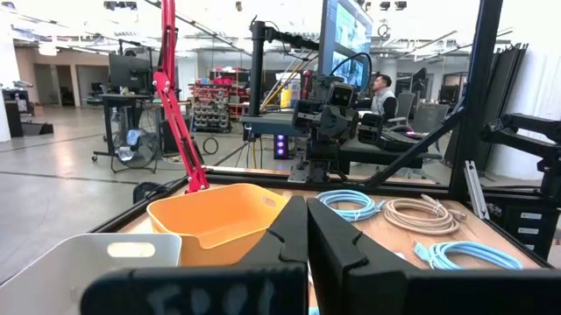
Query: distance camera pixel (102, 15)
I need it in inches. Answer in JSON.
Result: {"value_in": 174.2}
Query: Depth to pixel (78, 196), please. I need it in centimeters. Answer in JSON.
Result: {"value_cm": 242.8}
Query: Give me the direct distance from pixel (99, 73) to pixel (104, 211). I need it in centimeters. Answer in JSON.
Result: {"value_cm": 372.9}
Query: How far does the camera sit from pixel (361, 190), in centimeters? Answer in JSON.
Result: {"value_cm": 68.7}
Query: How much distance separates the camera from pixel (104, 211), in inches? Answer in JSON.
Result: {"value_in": 86.4}
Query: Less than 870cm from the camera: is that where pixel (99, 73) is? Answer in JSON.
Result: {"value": true}
